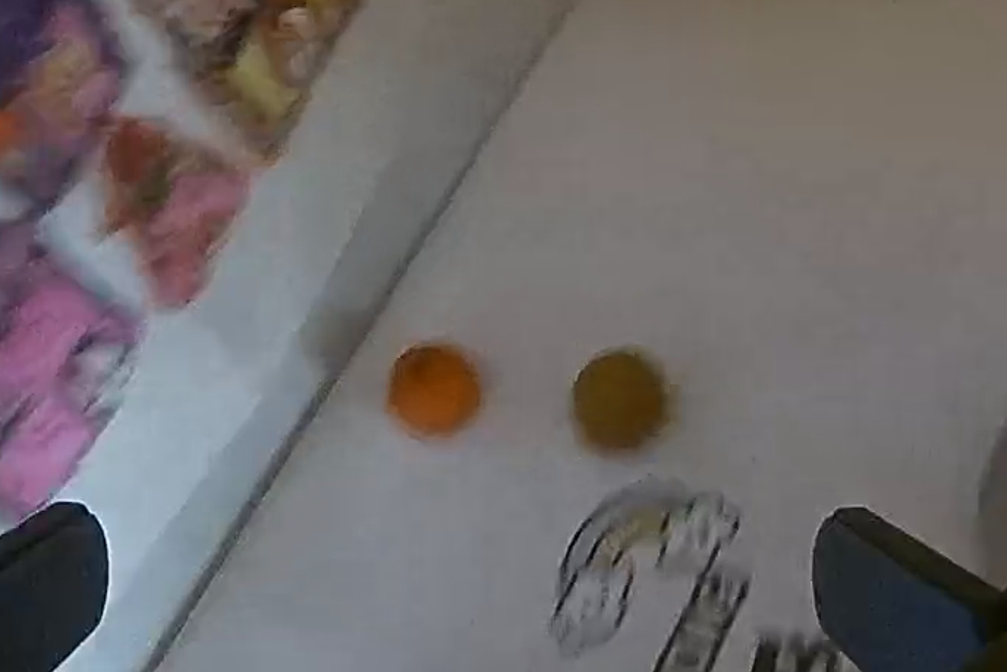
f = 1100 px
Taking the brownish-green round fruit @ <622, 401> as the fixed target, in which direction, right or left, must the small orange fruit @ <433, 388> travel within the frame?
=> right
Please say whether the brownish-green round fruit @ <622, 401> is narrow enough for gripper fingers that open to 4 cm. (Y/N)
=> Y
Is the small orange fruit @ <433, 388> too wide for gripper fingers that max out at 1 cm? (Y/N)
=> Y
